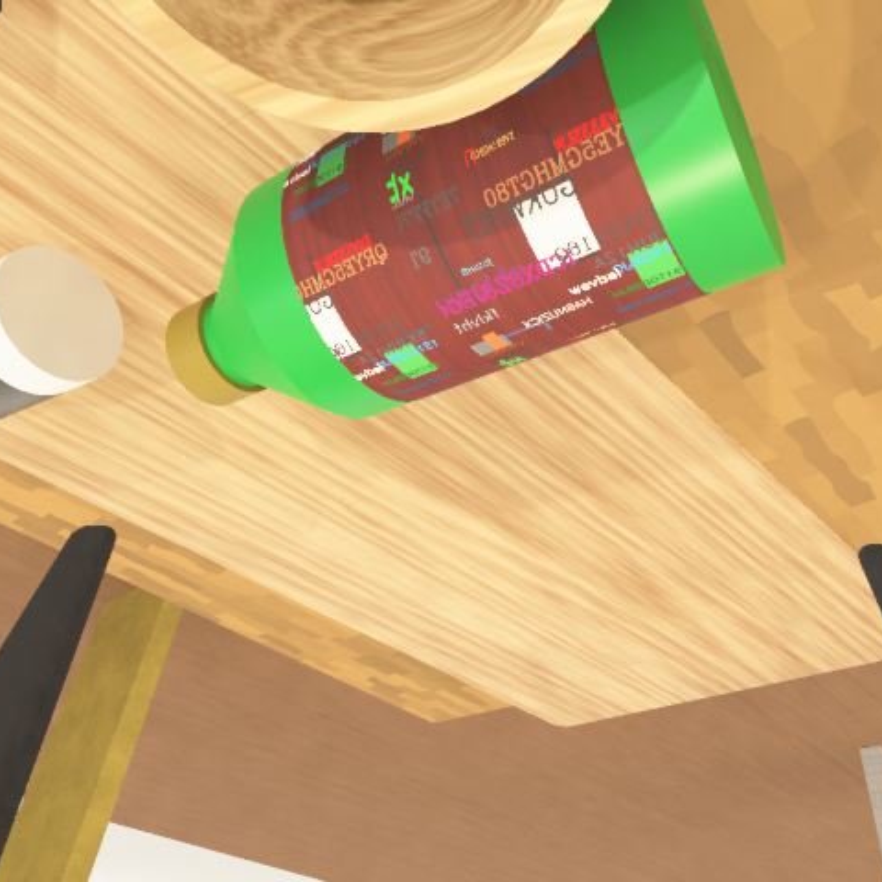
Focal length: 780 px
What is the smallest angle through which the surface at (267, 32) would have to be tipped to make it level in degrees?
89 degrees.

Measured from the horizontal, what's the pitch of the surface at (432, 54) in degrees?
89 degrees.

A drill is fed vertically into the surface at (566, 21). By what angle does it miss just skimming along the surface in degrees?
90 degrees.

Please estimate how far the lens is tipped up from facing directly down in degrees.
52 degrees.

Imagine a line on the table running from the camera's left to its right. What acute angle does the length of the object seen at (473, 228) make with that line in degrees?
34 degrees.

